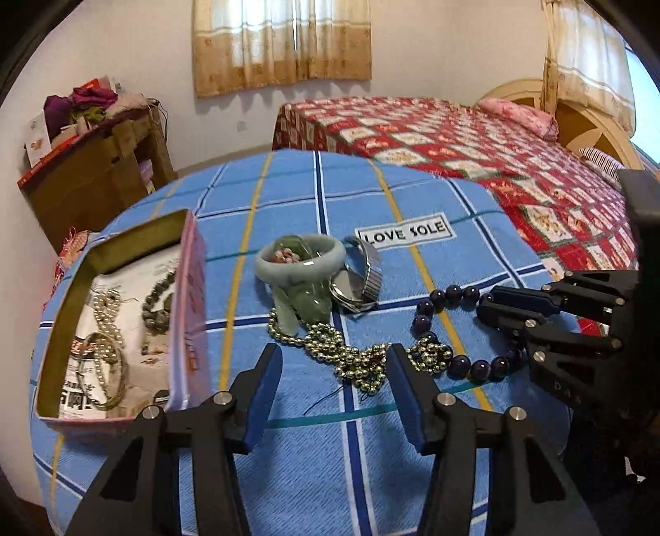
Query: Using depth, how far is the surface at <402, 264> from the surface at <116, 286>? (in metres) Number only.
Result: 0.292
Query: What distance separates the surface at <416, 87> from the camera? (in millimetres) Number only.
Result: 1870
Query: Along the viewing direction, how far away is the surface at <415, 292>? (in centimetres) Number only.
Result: 19.1
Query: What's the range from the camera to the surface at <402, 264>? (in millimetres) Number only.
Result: 210
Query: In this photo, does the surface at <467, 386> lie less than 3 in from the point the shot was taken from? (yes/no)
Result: No.
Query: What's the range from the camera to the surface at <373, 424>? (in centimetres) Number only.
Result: 12.4
